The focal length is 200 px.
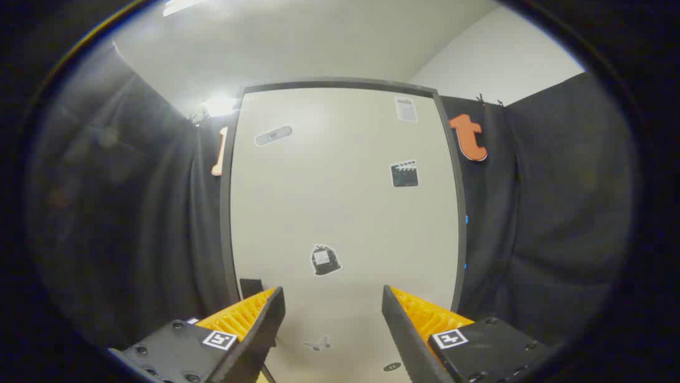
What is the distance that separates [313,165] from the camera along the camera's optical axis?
0.25 m

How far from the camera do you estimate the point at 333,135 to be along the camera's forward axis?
0.26m

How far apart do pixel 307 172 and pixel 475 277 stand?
82.6 cm

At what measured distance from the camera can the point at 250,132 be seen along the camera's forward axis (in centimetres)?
25.4

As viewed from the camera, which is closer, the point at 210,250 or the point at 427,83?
the point at 210,250

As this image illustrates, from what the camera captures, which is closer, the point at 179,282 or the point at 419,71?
the point at 179,282

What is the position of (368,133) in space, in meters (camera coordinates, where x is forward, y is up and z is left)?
(0.265, 0.090, -0.038)

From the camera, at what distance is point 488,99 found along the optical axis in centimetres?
77.8

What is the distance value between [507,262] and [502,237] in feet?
0.47

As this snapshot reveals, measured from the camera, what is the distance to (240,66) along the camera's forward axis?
3.944 feet

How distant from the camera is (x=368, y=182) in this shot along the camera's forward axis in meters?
0.25

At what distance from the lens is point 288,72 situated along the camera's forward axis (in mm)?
1422

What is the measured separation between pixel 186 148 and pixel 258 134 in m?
0.85

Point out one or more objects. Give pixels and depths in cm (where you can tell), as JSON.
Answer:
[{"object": "clapperboard", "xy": [404, 174]}, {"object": "shoe cabinet door", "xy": [343, 224], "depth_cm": 24.1}, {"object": "butterfly", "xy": [318, 345]}, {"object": "paper label", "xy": [407, 109]}]

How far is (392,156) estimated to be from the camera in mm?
262

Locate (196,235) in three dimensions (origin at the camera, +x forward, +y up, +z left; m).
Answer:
(0.702, -0.201, 0.617)

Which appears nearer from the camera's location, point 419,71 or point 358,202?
point 358,202

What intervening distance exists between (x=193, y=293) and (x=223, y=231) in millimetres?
748
